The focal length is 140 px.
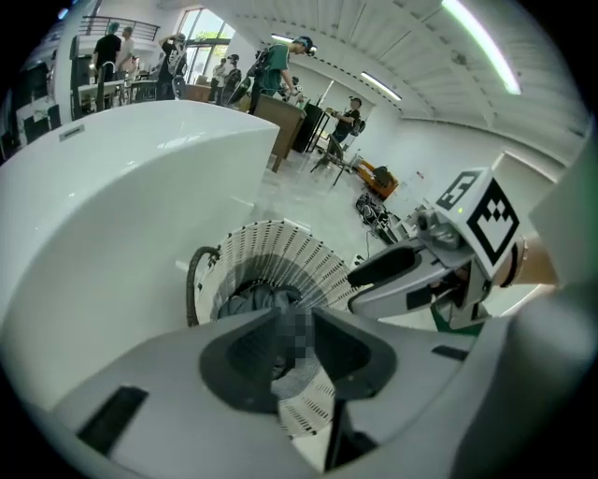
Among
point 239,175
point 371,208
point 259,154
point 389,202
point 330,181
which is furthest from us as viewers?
point 389,202

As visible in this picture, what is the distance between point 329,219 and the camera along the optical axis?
4.462ft

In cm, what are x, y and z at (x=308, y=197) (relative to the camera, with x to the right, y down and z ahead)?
(13.4, -43.7, 147.3)

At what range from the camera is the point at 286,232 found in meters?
0.414

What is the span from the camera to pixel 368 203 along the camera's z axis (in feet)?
5.648

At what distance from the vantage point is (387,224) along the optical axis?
5.552 ft

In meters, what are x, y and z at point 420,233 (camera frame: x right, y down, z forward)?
(0.148, -0.006, 0.135)

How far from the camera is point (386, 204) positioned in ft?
9.274

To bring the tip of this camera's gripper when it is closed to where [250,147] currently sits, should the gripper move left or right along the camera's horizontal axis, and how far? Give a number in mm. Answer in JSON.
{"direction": "left", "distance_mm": 161}

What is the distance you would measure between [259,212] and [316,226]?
1.597ft

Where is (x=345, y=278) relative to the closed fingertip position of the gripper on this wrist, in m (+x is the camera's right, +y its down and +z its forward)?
(0.128, 0.058, 0.261)

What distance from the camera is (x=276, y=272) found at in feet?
1.716

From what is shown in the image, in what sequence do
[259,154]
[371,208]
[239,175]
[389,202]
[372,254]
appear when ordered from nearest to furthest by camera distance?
1. [239,175]
2. [259,154]
3. [372,254]
4. [371,208]
5. [389,202]

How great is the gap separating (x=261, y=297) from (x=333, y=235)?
919mm

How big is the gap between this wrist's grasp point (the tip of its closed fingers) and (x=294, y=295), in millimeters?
403

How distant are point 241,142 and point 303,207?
99.6cm

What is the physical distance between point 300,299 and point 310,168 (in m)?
2.253

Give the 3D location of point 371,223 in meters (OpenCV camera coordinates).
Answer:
(0.952, -0.194, 1.652)

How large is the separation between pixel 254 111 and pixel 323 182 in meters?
1.312

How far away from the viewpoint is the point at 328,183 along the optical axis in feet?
6.830

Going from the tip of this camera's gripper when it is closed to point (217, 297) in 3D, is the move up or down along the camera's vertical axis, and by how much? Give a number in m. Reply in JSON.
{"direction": "down", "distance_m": 0.097}

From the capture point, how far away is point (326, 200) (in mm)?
1626

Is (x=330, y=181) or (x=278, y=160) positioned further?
(x=330, y=181)

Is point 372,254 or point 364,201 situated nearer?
point 372,254

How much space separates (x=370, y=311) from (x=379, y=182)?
10.992 feet

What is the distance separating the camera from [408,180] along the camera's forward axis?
239.2cm
